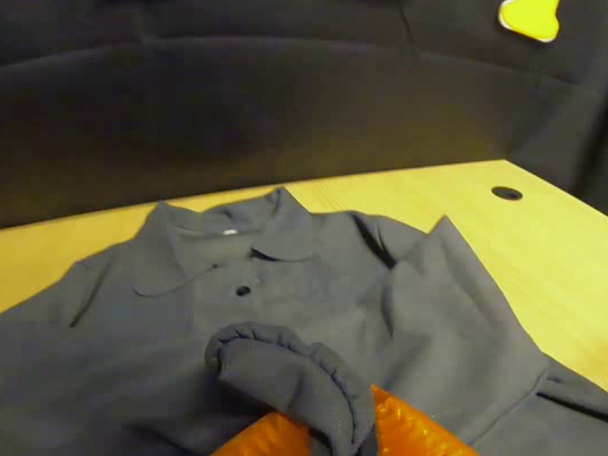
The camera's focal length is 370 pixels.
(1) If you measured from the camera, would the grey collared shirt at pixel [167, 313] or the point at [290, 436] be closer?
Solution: point at [290, 436]
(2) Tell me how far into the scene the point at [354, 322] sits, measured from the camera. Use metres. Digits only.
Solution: 0.299
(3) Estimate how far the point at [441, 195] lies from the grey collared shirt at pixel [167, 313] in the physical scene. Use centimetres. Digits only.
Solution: 41.3
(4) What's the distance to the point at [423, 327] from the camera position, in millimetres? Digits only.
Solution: 272
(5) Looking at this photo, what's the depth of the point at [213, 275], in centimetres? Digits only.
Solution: 36.0
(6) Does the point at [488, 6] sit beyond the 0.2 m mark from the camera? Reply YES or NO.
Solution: YES
